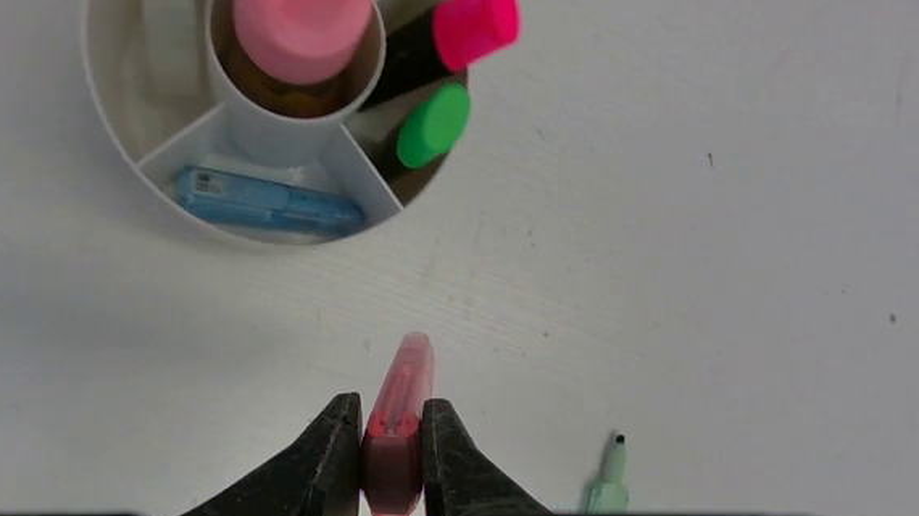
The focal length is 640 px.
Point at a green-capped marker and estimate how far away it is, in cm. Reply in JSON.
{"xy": [432, 124], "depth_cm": 22.3}
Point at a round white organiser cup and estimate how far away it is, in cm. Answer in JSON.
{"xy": [271, 136], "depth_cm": 24.4}
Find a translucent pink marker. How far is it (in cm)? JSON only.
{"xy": [400, 402], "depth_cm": 14.9}
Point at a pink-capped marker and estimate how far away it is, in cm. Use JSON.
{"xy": [474, 20], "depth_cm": 23.5}
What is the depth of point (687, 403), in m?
0.43
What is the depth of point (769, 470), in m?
0.45
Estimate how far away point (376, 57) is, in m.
0.22
